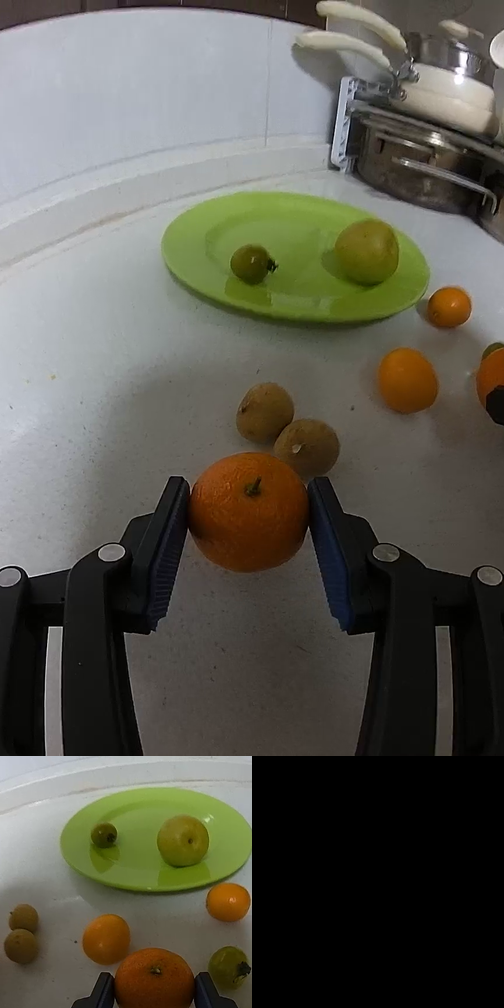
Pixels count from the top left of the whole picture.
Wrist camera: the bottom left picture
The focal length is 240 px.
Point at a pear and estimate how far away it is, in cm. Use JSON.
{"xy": [183, 840], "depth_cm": 19.8}
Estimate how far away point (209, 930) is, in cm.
18.8
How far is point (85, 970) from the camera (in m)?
0.168
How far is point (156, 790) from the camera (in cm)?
32.3
